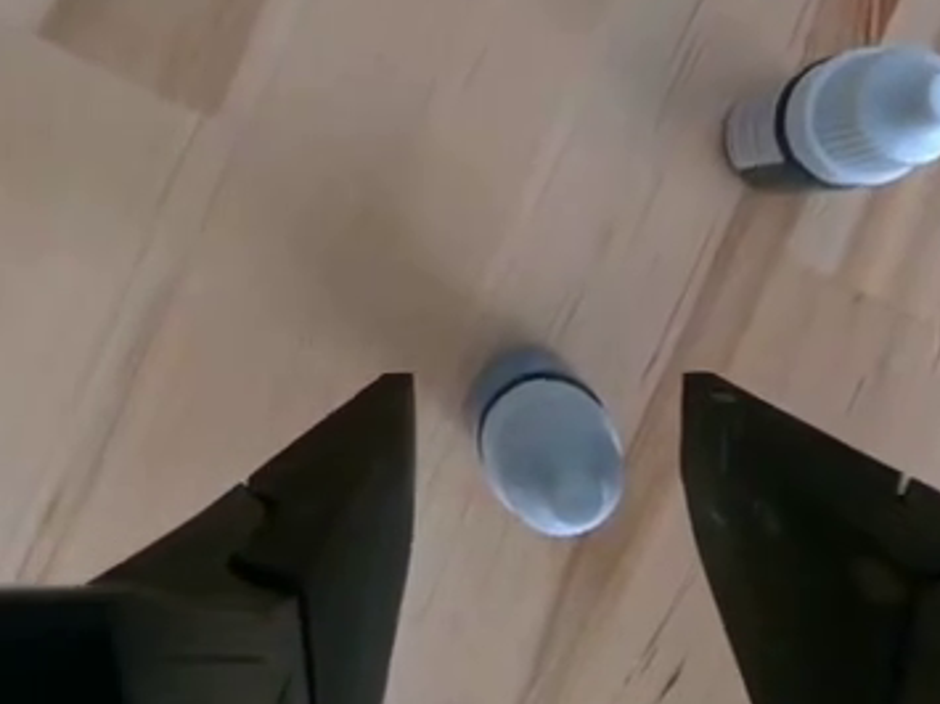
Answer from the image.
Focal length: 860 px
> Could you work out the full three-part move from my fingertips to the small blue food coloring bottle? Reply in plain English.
The fingertips will meet the small blue food coloring bottle after a gripper-frame move of 0.2 centimeters left, 0.1 centimeters down and 0.6 centimeters back.
